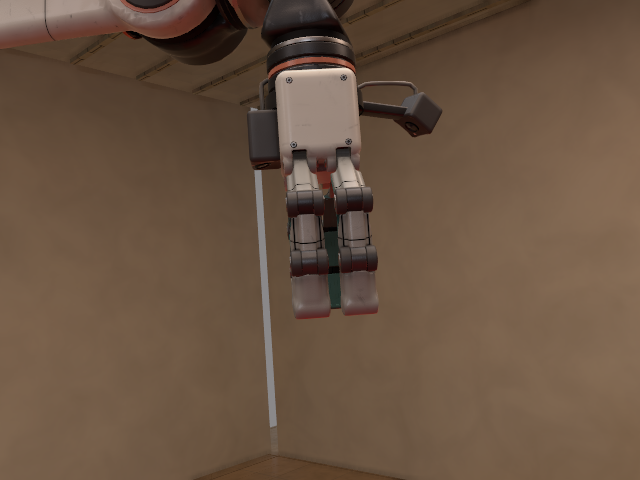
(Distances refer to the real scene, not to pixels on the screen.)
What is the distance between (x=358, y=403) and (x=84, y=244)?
2.017 metres

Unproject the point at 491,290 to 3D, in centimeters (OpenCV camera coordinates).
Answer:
(96.0, 28.3, 329.1)

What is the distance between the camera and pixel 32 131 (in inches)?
134.13

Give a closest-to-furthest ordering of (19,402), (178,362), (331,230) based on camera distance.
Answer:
1. (331,230)
2. (19,402)
3. (178,362)

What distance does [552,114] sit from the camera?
10.113ft

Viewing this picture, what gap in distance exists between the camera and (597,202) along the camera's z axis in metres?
2.925

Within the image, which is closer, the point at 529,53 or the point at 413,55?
the point at 529,53

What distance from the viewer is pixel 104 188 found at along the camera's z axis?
3.701m

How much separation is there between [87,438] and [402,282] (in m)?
2.097

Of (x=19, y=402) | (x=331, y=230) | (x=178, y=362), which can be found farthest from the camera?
(x=178, y=362)

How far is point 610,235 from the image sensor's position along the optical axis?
288.1 centimetres

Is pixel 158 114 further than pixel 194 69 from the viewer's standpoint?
Yes

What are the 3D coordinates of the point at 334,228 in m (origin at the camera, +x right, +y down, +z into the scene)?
(0.012, -0.009, 0.479)

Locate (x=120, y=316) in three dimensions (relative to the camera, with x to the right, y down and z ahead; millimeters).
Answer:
(-1251, 480, 3686)

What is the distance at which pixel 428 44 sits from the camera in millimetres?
3596

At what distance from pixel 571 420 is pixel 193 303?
8.126ft

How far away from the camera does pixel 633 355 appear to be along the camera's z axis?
280.3 centimetres

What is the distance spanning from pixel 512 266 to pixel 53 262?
2606 millimetres

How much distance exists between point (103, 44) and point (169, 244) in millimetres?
1348

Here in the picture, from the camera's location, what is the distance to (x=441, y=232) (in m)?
3.510

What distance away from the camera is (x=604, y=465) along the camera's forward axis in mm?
2879

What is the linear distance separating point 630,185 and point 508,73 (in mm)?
903

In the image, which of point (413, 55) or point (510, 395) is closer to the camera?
point (510, 395)
